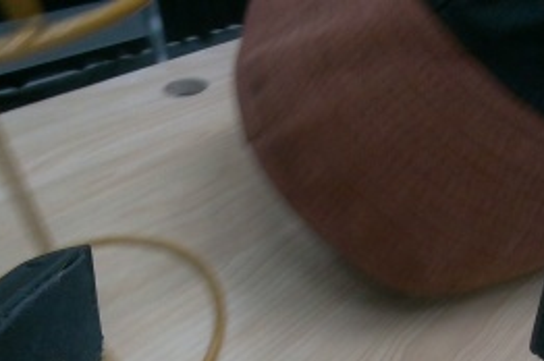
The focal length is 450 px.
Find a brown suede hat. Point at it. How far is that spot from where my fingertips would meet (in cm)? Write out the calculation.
Where the fingertips would meet: at (312, 279), depth ~ 11.4 cm
Brown suede hat: at (447, 185), depth ~ 21.3 cm
Forward = object depth - fingertip depth = 21.3 - 11.4 = 9.9 cm
Right of the fingertips ~ 7.2 cm
Down from the fingertips ~ -3.8 cm
Straight-line distance = sqrt(forward**2 + right**2 + down**2) = sqrt(9.9**2 + 7.2**2 + (-3.8)**2) = 12.8 cm
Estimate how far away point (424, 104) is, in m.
0.198
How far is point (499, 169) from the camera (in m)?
0.208
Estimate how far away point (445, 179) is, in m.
0.211
